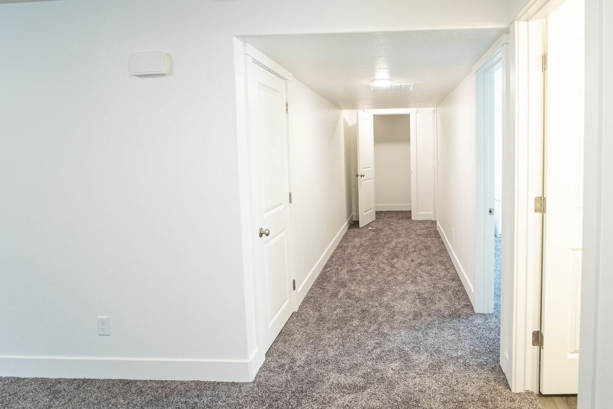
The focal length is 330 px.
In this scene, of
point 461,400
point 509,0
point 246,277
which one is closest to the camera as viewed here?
point 509,0

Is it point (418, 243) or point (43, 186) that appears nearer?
point (43, 186)

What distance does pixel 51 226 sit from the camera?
99.0 inches

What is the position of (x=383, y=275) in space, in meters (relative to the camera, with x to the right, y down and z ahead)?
(0.91, 0.76, 3.65)

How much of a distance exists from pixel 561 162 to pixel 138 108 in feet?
8.10

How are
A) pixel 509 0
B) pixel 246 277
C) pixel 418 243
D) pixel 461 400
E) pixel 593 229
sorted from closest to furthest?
pixel 593 229 < pixel 509 0 < pixel 461 400 < pixel 246 277 < pixel 418 243

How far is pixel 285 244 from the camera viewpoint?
9.54 ft

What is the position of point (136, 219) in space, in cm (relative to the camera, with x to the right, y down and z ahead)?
(-98, 7, 236)

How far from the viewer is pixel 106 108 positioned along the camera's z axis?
2.29 metres

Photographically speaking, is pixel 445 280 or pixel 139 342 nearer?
pixel 139 342

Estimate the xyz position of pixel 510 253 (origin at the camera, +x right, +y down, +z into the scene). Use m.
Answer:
(1.19, 0.28, 1.73)

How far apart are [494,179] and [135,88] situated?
2.62 m

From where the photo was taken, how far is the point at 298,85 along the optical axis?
3138 millimetres

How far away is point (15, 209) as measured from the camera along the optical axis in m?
2.56

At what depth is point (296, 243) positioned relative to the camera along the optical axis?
316cm

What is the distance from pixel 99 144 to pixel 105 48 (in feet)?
1.88

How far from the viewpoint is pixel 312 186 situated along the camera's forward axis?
371 centimetres

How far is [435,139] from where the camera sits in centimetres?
522

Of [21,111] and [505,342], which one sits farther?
[21,111]

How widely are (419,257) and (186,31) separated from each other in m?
3.38

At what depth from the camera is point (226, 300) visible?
227 centimetres

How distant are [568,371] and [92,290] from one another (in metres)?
2.88

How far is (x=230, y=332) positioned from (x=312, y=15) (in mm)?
1961
